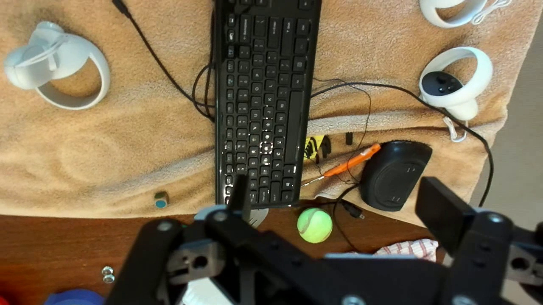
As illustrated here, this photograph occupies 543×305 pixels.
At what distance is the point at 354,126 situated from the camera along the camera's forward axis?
0.491 m

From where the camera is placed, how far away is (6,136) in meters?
0.443

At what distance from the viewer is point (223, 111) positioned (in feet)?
1.446

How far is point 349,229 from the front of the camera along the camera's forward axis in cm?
62.3

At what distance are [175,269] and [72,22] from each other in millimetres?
418

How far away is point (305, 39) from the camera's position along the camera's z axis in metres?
0.421

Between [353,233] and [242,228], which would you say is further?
[353,233]

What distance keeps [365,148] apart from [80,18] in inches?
17.84

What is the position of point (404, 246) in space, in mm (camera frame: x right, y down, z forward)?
(276, 197, 659)

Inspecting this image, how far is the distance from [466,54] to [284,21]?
0.905 feet

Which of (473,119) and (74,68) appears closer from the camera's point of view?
(74,68)

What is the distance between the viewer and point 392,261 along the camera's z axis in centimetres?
9.5

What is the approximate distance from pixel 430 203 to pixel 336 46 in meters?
0.360

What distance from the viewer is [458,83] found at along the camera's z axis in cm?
48.9

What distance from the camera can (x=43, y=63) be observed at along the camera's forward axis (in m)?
0.328

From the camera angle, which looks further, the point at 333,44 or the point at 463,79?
the point at 463,79

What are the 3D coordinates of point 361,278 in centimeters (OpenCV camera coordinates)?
(2.4, 3.5, 8.7)
